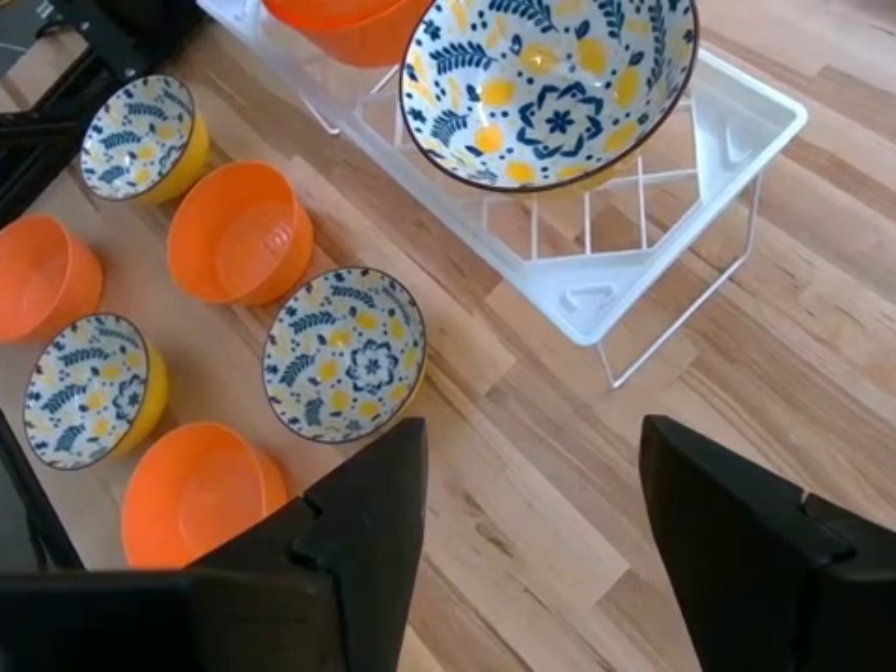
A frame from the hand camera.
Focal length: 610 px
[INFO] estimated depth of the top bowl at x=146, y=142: 560 millimeters
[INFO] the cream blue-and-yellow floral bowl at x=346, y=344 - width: 112 millimeters
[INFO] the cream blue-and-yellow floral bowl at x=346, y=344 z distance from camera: 447 millimeters
